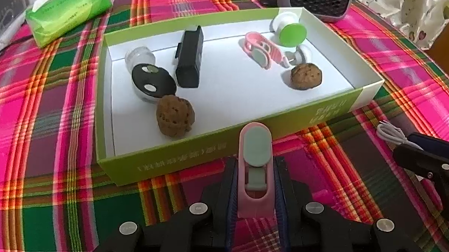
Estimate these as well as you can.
If a flash went off at the camera, which object would its light reach first, the pink clip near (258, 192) or the green tissue pack?
A. the green tissue pack B. the pink clip
B
If we want the pink clip and the green tissue pack less likely to touch, which way should the green tissue pack be nudged sideways in the picture, left or right?
A. left B. right
A
Suppose something hits the pink clip on the side opposite the green tissue pack. Does the pink clip move right or left in the image?
A. right B. left
B
If you ran a tape measure from the lens to each object, which of the green tissue pack or the pink clip would give the larger reading?
A. the pink clip B. the green tissue pack
B
